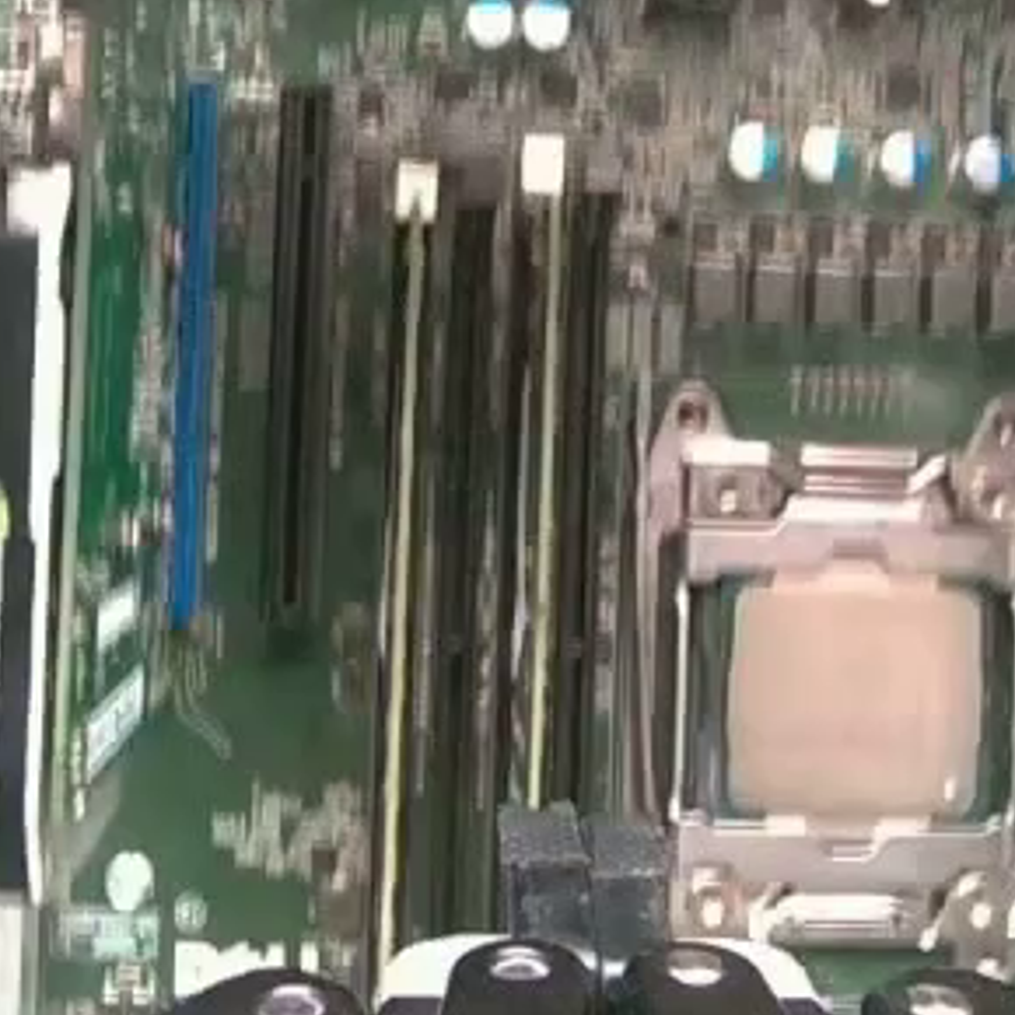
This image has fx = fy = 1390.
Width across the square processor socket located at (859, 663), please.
4.4 cm
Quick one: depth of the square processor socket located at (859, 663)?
23.5 cm
